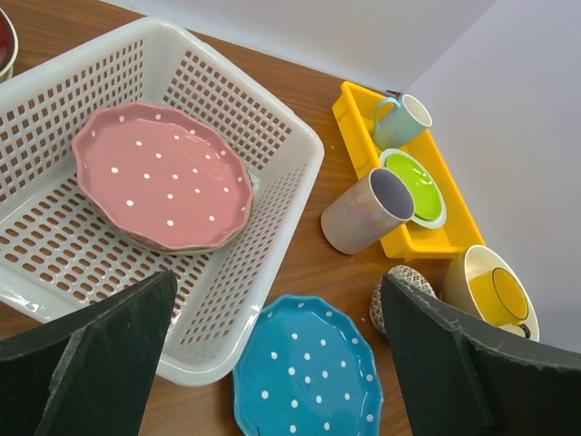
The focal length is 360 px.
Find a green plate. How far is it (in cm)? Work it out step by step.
Location: (418, 181)
Opposite edges: (398, 154), (437, 218)
Span in pixels = √((437 − 398)² + (218 − 154)²) = 75 px
True span ≈ 15.0 cm
Depth = focal length × true span / span in pixels = 360 × 15.0 / 75 = 72.0 cm
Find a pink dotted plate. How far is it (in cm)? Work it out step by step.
Location: (162, 176)
Opposite edges: (92, 117), (233, 235)
Span in pixels = √((233 − 92)² + (235 − 117)²) = 184 px
True span ≈ 19.1 cm
Depth = focal length × true span / span in pixels = 360 × 19.1 / 184 = 37.4 cm
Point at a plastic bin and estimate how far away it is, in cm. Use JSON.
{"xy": [65, 261], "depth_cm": 32.6}
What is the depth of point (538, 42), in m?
0.760
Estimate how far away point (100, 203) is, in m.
0.323
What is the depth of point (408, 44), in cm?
86.3
